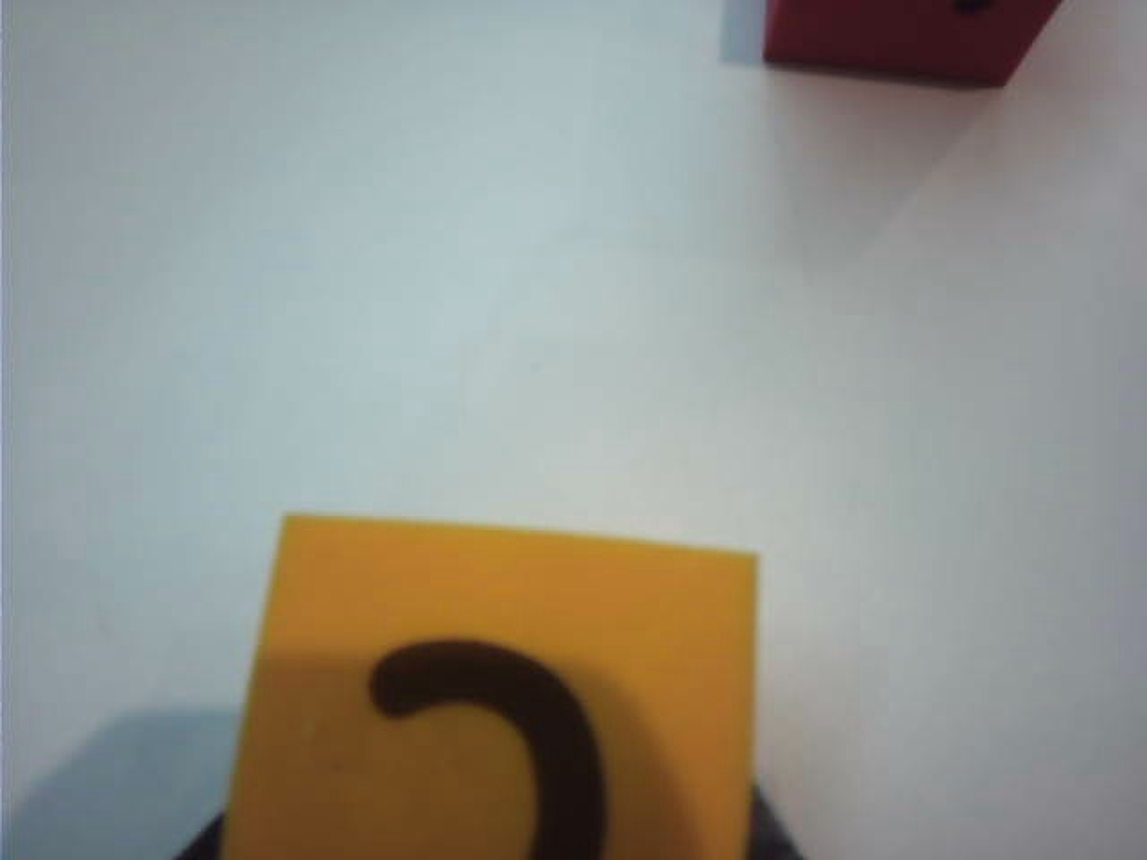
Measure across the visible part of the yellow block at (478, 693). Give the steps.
Real size ≈ 4.6 cm
Edges: (252, 688), (752, 701)
Size in pixels = sqrt((752 - 252)^2 + (701 - 688)^2) = 500 px
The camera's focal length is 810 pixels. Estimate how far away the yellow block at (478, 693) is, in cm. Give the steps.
Distance = focal length * real size / size in pixels = 810 * 4.6 / 500 = 7.5 cm
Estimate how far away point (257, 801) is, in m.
0.073
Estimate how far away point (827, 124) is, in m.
0.163
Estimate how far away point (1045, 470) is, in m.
0.140
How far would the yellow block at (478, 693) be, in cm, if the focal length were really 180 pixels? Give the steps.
Distance = focal length * real size / size in pixels = 180 * 4.6 / 500 = 1.7 cm
